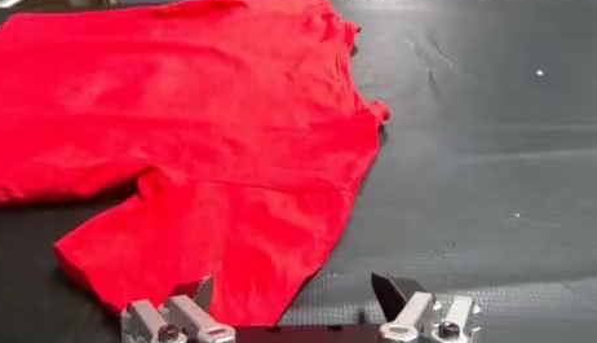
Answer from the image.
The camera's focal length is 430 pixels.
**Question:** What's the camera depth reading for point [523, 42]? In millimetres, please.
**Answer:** ~499 mm

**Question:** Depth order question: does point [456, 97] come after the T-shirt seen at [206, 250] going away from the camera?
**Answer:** yes

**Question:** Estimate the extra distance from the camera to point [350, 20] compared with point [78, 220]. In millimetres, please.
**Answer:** ~275 mm

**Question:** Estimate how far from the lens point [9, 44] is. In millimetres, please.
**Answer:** ~529 mm

